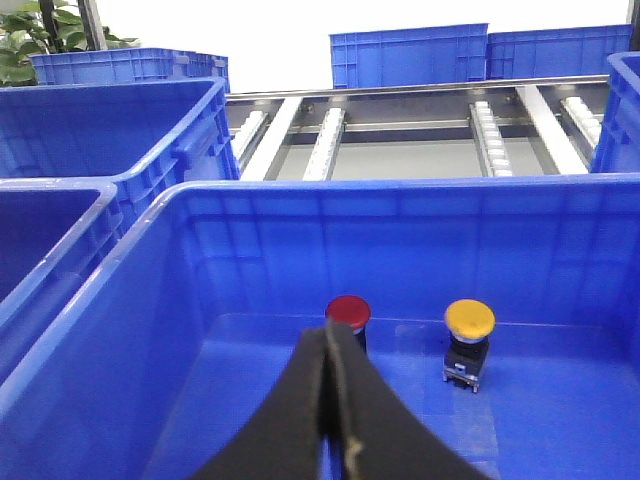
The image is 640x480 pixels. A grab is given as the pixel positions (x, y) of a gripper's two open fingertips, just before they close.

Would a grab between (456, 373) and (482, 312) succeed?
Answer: Yes

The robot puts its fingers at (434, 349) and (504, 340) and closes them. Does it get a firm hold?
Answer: Yes

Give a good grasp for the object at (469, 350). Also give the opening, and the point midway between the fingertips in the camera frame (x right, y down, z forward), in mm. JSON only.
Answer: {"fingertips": [[431, 333], [505, 346]], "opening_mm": 60, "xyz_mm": [126, 93, 415]}

